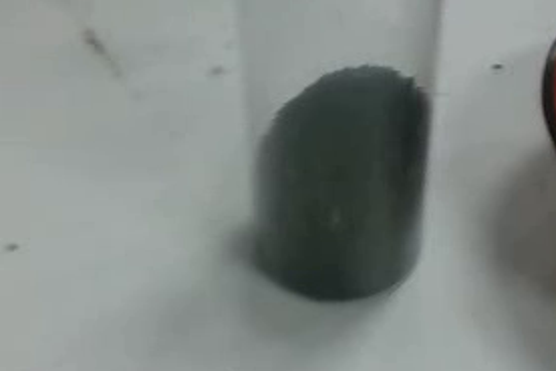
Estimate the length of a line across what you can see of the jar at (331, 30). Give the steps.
Physical size ≈ 6.0 cm
Edge pixels: (238, 30), (440, 30)
Size in pixels = 440 - 238 = 202 px
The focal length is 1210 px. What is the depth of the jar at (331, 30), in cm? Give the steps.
Depth = focal length × physical size / size in pixels = 1210 × 6.0 / 202 = 35.9 cm
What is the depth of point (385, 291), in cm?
44.1
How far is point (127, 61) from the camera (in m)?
0.538
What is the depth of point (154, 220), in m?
0.472
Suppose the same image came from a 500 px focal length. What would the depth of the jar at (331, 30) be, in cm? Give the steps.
Depth = focal length × physical size / size in pixels = 500 × 6.0 / 202 = 14.9 cm
